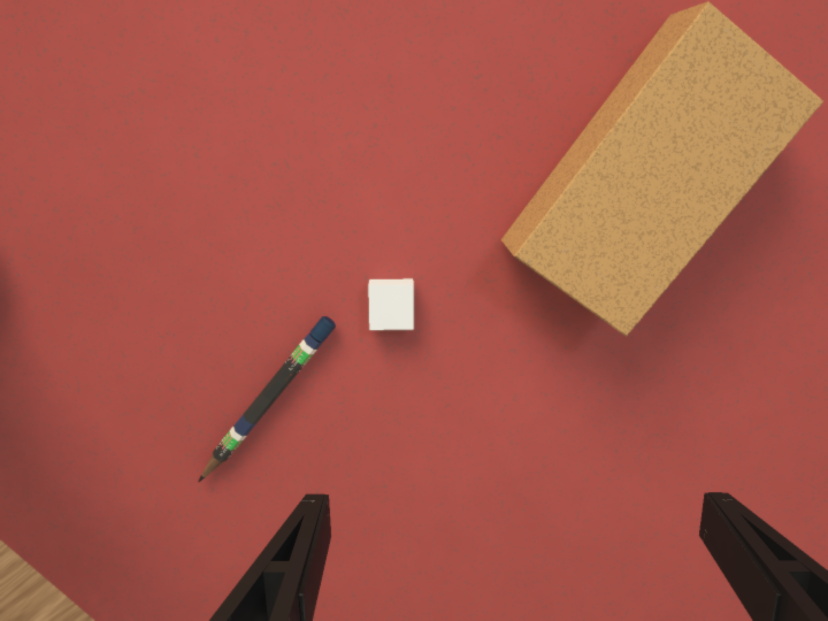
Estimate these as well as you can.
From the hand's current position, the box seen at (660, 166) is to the right.
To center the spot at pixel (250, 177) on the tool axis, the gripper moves 105 mm to the left and 44 mm up.
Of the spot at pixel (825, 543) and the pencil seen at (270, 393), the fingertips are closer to the pencil seen at (270, 393).
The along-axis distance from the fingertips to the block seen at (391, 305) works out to 207 mm.
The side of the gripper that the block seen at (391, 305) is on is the left.
